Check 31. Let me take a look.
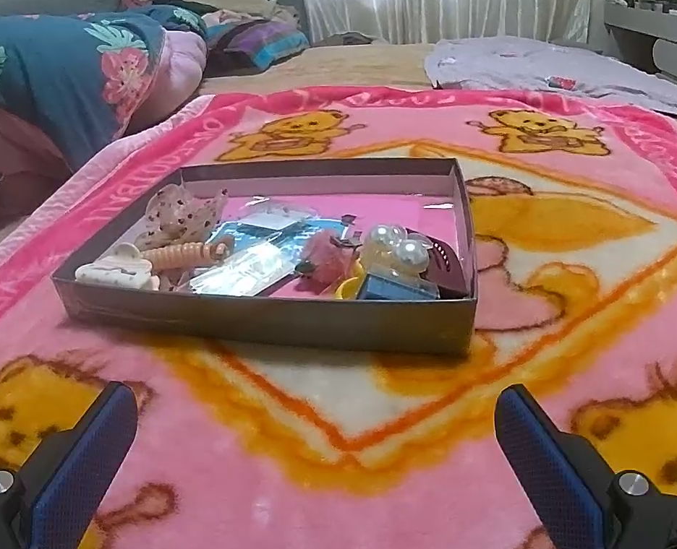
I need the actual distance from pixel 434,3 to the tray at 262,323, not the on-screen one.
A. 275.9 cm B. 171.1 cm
A. 275.9 cm
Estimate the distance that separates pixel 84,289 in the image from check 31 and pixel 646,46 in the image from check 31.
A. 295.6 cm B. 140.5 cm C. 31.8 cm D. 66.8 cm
A. 295.6 cm
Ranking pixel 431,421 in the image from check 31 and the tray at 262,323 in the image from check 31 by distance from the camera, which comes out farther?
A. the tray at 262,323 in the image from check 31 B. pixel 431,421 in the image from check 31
A. the tray at 262,323 in the image from check 31
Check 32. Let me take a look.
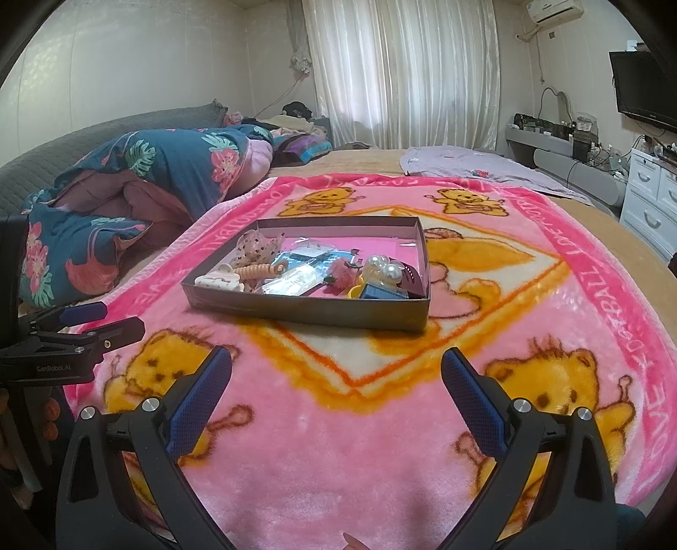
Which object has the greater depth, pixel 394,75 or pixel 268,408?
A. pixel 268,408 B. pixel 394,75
B. pixel 394,75
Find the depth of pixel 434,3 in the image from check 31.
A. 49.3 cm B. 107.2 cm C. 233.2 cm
C. 233.2 cm
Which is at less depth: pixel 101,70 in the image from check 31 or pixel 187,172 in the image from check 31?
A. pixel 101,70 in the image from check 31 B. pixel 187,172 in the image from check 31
B. pixel 187,172 in the image from check 31
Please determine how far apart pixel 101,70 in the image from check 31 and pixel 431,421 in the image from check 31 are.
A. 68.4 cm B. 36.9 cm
A. 68.4 cm
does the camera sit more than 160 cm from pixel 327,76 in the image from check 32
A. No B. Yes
B. Yes
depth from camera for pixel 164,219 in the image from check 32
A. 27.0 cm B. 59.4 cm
B. 59.4 cm
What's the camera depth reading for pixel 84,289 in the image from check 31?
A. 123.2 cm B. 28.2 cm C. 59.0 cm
B. 28.2 cm
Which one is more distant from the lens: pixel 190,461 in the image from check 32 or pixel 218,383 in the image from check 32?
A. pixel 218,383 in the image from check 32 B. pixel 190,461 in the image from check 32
B. pixel 190,461 in the image from check 32
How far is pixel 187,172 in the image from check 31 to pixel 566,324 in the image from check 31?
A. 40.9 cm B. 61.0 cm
A. 40.9 cm
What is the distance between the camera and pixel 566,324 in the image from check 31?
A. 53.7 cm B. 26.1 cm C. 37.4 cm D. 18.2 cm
B. 26.1 cm
